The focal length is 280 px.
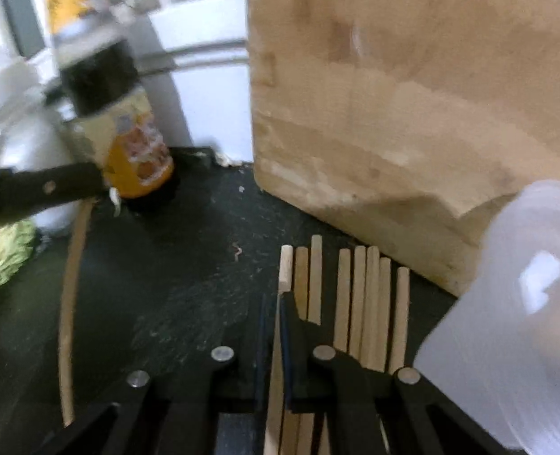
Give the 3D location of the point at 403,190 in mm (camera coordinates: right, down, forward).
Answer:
(64, -19, 132)

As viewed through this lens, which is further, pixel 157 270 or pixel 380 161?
pixel 157 270

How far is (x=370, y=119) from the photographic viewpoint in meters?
0.123

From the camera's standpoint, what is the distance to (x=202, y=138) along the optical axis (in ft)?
0.768

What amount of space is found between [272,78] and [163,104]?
0.121m

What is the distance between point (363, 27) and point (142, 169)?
17.7 centimetres

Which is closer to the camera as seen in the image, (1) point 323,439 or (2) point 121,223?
(1) point 323,439

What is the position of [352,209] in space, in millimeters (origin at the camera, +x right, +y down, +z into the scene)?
(44, -11, 163)

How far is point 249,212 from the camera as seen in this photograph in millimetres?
203

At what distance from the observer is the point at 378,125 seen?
0.122 metres

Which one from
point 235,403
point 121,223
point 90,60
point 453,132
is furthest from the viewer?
point 121,223

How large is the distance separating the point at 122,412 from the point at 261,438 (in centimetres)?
9.1

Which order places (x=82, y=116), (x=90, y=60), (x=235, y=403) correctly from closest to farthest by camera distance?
(x=235, y=403) < (x=90, y=60) < (x=82, y=116)

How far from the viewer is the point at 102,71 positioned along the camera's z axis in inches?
5.04

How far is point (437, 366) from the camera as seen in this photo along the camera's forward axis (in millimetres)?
117

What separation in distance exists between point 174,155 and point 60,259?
0.488ft

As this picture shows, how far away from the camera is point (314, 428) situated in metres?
0.106

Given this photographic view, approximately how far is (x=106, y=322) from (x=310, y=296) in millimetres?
138

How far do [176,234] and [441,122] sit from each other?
0.184 m

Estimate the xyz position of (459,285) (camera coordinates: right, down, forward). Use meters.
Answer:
(0.105, 0.033, 0.133)

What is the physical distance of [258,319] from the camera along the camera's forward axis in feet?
0.296

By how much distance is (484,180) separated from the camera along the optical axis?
97mm

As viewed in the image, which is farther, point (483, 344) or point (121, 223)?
point (121, 223)
